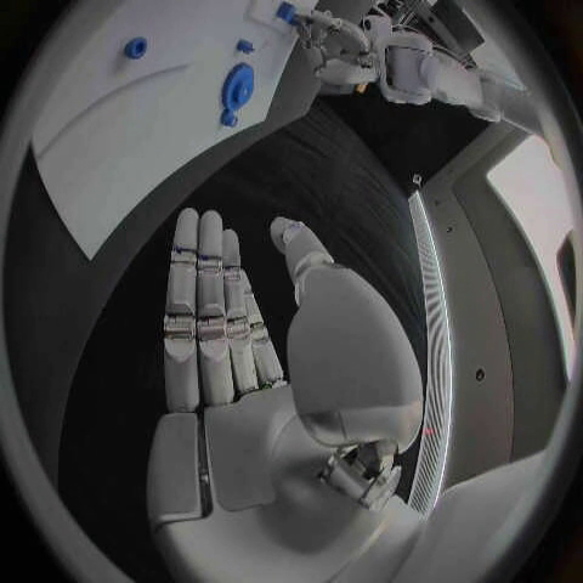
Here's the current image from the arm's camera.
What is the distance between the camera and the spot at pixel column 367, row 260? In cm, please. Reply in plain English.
The spot at pixel column 367, row 260 lies at roughly 100.2 centimetres from the camera.
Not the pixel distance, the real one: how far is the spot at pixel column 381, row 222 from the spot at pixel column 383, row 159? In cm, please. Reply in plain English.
A straight line from the spot at pixel column 381, row 222 to the spot at pixel column 383, row 159 would be 157.4 centimetres long.
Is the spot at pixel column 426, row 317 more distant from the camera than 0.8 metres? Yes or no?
Yes
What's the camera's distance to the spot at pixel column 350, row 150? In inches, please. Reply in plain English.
From the lens, the spot at pixel column 350, row 150 is about 61.5 inches away.
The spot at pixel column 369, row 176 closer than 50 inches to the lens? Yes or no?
No
